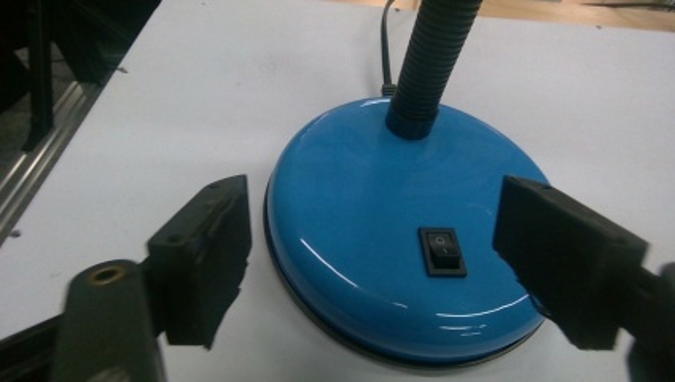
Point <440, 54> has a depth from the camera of 144mm.
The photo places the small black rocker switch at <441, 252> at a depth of 134mm.
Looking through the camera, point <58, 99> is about 1208mm away.
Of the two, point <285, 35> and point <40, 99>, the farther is point <40, 99>.
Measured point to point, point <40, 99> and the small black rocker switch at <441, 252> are 1408mm apart.
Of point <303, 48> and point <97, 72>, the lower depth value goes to point <303, 48>.
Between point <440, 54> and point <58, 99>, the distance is 1504mm.
